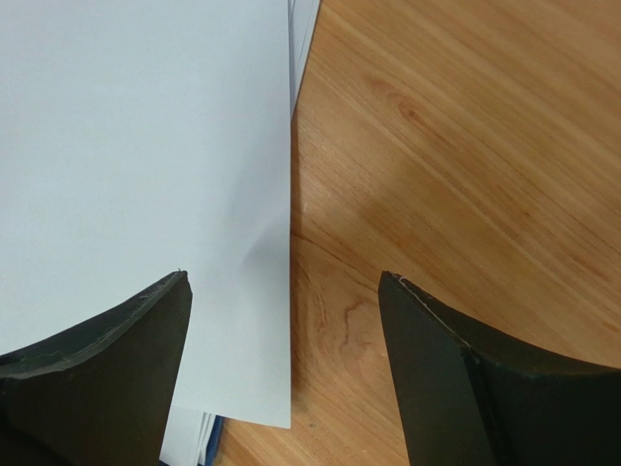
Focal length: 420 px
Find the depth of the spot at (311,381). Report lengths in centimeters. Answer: around 18.7 centimeters
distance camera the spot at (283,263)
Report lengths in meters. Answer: around 0.179 meters
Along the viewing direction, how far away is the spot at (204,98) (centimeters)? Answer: around 17.4 centimeters
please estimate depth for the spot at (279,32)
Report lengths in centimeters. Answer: around 15.9 centimeters
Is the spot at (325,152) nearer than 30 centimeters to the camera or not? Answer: yes
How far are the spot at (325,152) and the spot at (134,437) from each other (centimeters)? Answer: around 11.5 centimeters
